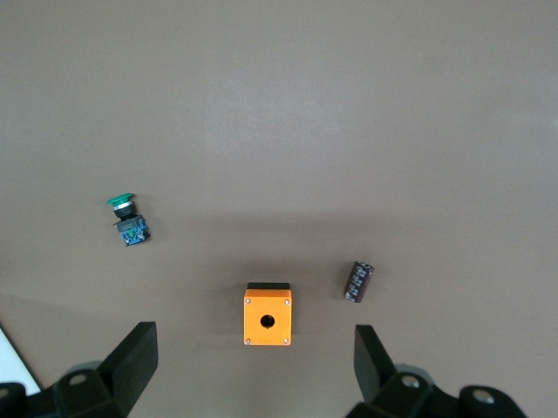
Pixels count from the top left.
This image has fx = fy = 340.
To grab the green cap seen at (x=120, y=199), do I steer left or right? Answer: left
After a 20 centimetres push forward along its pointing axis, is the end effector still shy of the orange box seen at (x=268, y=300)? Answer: yes
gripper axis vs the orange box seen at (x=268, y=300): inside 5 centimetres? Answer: no
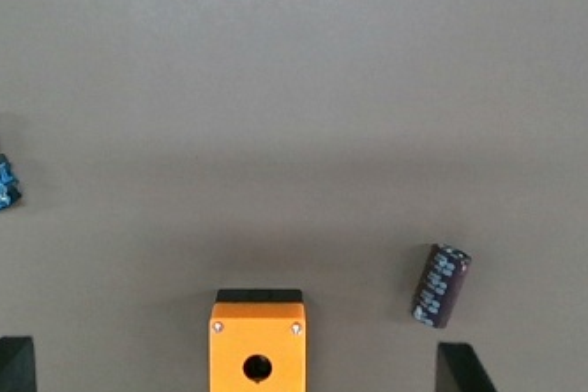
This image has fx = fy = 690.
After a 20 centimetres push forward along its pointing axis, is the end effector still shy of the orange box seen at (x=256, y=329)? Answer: yes
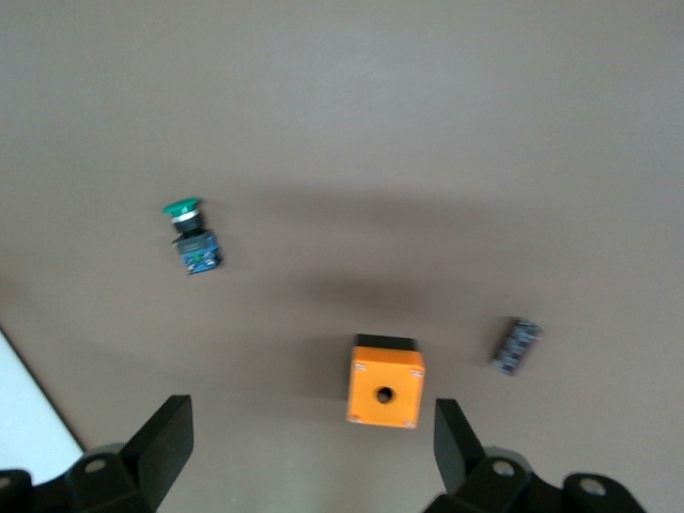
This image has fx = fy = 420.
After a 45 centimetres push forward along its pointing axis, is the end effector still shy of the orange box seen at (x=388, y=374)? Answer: no
